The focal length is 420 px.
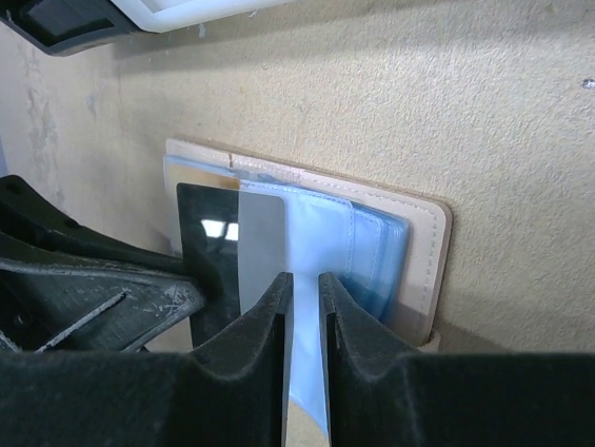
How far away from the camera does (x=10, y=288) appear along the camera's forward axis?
183mm

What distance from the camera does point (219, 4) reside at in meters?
0.122

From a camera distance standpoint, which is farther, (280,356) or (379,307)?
(379,307)

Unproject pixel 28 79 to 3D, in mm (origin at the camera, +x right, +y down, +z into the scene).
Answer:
(-250, -134, 393)

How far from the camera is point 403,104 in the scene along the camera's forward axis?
121 millimetres

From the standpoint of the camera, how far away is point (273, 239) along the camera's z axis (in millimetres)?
165

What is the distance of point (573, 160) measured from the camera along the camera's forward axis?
9.2cm

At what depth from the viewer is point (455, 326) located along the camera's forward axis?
0.123 meters

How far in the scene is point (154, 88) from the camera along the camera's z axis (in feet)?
0.740

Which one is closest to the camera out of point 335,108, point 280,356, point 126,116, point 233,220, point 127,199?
point 280,356

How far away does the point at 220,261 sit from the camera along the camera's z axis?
0.590ft

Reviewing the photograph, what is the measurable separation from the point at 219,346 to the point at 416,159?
7.8 cm

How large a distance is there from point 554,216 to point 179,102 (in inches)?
6.91

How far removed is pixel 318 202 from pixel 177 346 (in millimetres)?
181

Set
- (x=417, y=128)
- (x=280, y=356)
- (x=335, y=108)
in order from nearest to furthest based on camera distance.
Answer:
(x=280, y=356) < (x=417, y=128) < (x=335, y=108)

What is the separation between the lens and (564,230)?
3.80 inches

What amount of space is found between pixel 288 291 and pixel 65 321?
119 millimetres

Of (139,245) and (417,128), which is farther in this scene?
(139,245)

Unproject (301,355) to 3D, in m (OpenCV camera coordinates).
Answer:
(0.002, 0.055, 0.172)

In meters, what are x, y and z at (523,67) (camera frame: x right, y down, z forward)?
(0.053, -0.037, 0.096)

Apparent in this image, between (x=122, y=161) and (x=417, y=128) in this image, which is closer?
(x=417, y=128)

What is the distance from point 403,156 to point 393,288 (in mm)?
42

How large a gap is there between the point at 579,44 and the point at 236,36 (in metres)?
0.123
